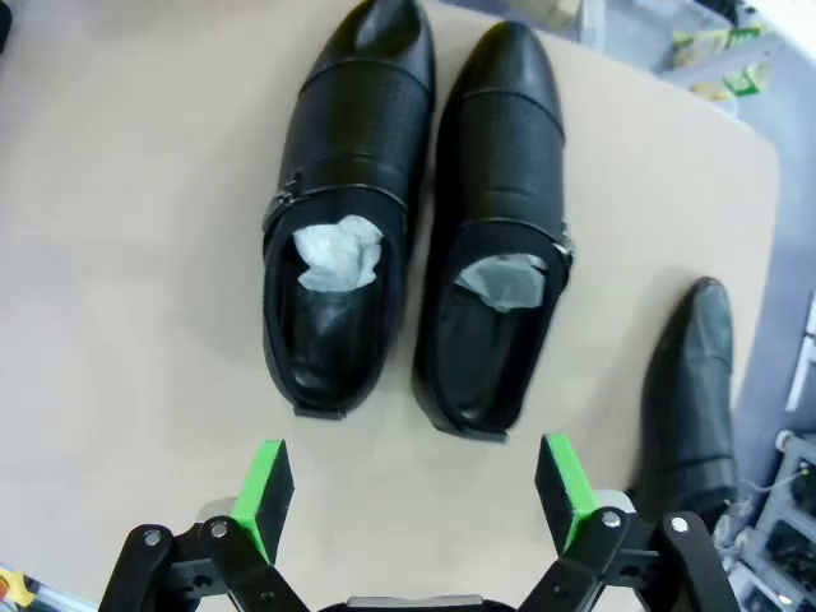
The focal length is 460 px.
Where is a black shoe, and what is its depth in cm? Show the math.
Position in the image: (500, 145)
Edges: (435, 223), (566, 237)
Apparent size = sqrt((566 - 435)**2 + (237 - 223)**2) = 132 px
Actual size ~ 7.3 cm
Distance from the camera = focal length * actual size / apparent size = 460 * 7.3 / 132 = 25.4 cm
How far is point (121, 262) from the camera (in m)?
0.289
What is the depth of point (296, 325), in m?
0.264
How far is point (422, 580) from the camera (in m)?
0.362
